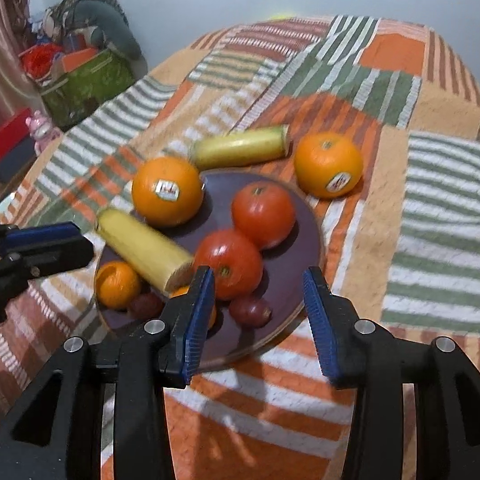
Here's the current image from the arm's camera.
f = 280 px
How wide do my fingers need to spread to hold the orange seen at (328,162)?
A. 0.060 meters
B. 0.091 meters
A
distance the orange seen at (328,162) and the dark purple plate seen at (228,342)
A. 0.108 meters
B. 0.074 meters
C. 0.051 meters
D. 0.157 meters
D
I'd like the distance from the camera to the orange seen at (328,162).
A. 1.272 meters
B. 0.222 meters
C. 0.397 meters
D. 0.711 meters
B
